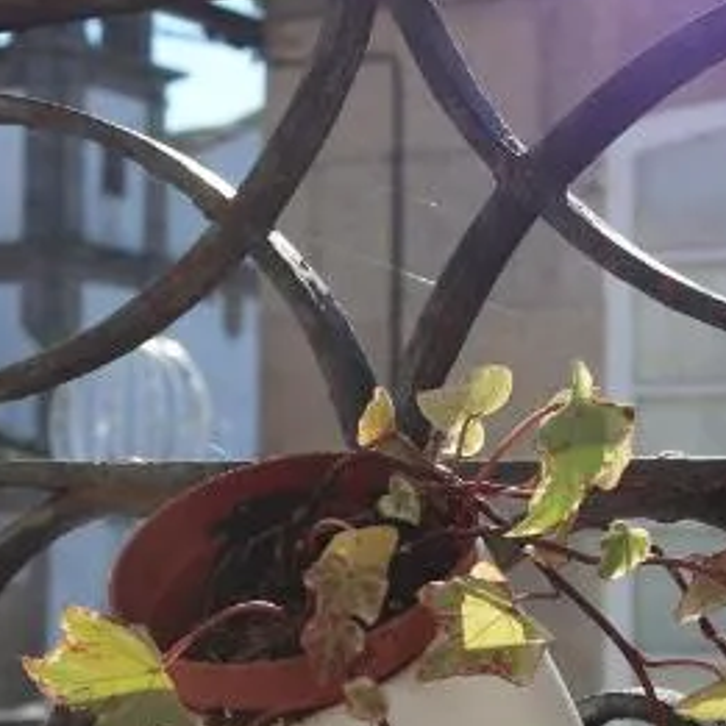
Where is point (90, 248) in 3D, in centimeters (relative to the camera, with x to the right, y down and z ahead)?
(-294, -124, 2173)

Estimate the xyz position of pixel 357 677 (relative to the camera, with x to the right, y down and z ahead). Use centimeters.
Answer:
(0, 11, 72)

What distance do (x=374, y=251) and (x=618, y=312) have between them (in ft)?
2.02

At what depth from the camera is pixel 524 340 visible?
4.32 metres

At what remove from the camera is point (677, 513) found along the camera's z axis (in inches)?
33.2

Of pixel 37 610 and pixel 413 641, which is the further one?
pixel 37 610

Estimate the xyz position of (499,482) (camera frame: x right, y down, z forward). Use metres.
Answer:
(0.06, 0.05, 0.83)

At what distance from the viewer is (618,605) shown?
4.30 m

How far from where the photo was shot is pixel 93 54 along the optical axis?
2127cm

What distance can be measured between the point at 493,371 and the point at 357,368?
126 millimetres

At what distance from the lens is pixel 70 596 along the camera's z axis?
15.5 meters

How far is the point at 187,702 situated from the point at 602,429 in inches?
7.3

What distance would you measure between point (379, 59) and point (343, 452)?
11.7ft

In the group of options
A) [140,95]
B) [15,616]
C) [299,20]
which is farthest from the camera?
[140,95]

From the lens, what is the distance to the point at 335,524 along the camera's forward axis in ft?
2.44

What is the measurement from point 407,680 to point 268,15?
393cm

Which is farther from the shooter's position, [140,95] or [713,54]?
[140,95]

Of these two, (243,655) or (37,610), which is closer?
(243,655)

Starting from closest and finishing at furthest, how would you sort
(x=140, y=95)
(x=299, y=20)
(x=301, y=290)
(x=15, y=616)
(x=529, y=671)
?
(x=529, y=671)
(x=301, y=290)
(x=299, y=20)
(x=15, y=616)
(x=140, y=95)

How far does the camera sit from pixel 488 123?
35.0 inches

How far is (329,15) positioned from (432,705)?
34 cm

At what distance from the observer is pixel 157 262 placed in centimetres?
2238

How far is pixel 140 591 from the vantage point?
31.6 inches
